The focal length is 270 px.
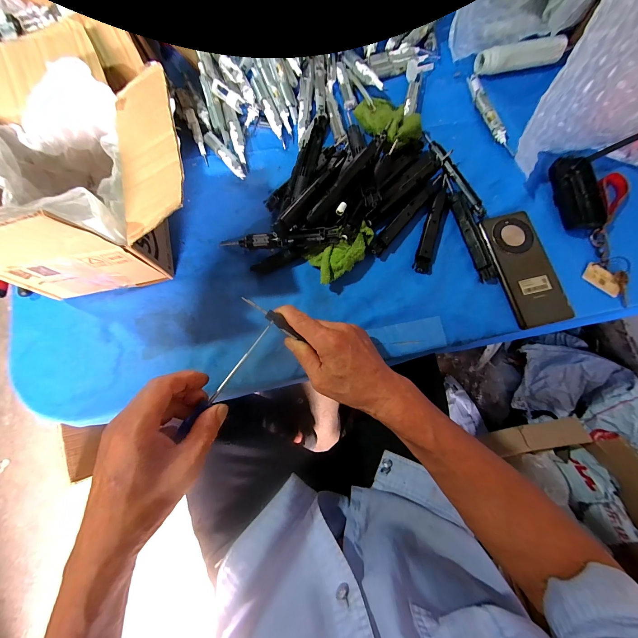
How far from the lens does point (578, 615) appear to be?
0.202 m

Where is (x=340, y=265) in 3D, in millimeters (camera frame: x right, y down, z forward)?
(28, -70, 351)

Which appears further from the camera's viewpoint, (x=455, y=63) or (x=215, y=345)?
(x=455, y=63)

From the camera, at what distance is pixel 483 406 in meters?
0.891

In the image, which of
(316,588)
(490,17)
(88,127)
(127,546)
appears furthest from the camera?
(490,17)

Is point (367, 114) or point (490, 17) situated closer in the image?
point (367, 114)

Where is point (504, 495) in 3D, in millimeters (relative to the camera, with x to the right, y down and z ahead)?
(169, 161, 246)

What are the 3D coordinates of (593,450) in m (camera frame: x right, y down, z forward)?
(0.677, 0.326, 0.668)

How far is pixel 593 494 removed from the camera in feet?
2.189

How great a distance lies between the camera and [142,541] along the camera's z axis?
7.93 inches

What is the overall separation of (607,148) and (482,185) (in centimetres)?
17.7

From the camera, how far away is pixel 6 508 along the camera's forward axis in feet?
2.785

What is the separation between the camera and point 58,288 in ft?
1.095

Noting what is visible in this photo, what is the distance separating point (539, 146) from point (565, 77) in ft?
0.326

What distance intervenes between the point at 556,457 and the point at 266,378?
0.812 meters

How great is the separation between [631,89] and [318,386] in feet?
1.709

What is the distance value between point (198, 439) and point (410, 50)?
25.68 inches

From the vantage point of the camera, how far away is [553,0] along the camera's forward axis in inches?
17.54

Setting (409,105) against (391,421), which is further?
(409,105)

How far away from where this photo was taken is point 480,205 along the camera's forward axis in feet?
1.268

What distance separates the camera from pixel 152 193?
10.81 inches

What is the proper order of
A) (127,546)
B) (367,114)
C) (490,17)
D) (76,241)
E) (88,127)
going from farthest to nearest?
(490,17) > (367,114) > (88,127) > (76,241) > (127,546)

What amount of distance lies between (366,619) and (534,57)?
790mm
